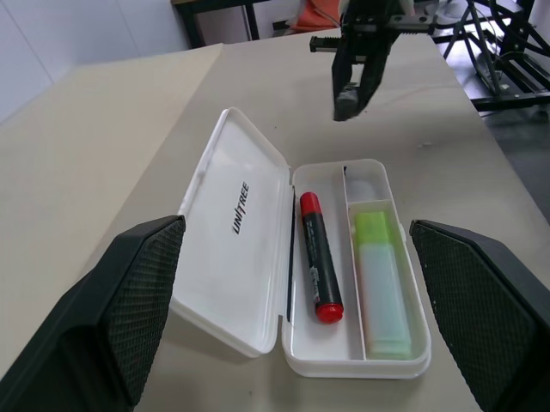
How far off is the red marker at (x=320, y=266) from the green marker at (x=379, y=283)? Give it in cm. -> 4.2
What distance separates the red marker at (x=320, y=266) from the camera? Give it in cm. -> 23.7
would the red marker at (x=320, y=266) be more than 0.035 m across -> No.
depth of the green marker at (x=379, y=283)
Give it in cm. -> 23.3
